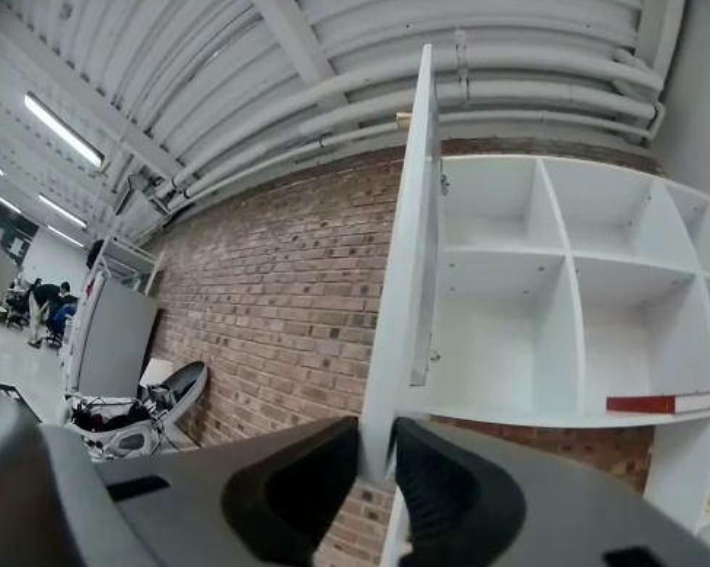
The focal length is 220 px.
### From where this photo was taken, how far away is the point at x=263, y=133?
1.305 m.

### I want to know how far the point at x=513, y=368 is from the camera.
0.462 m.

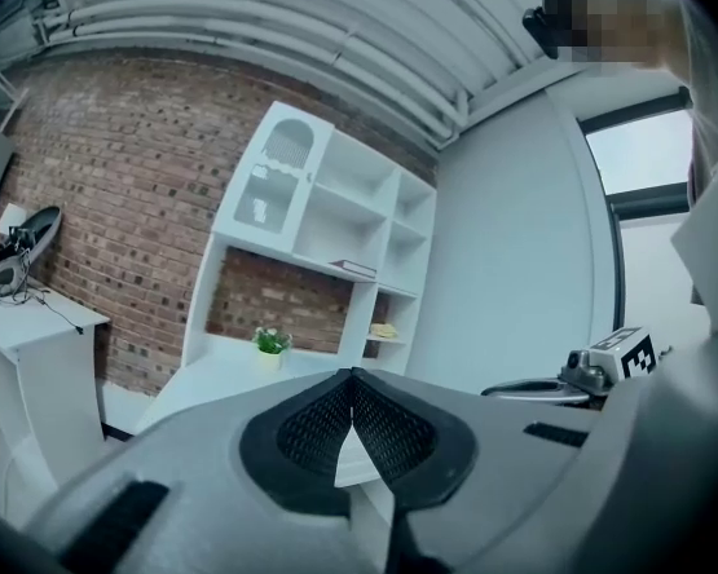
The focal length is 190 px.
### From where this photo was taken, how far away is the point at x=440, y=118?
1.140 m.

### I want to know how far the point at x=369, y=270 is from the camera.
0.857 m.

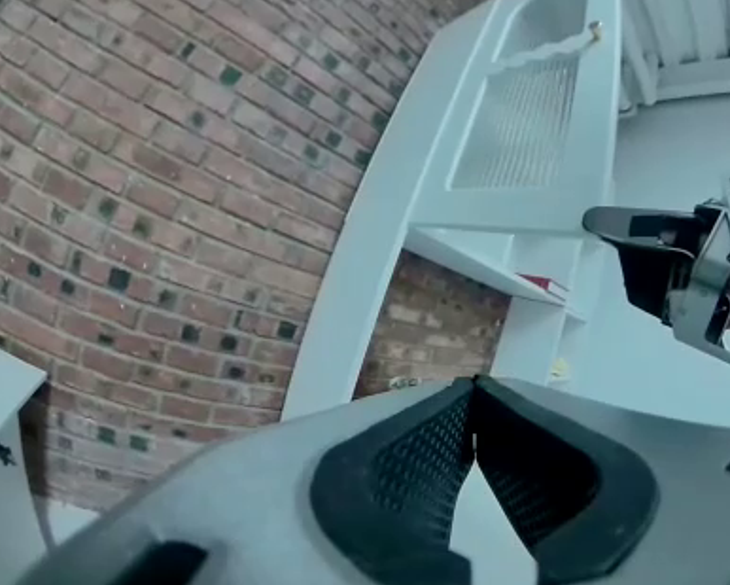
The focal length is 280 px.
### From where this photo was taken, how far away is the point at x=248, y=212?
0.629 m.

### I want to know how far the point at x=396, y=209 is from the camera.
0.479 m.

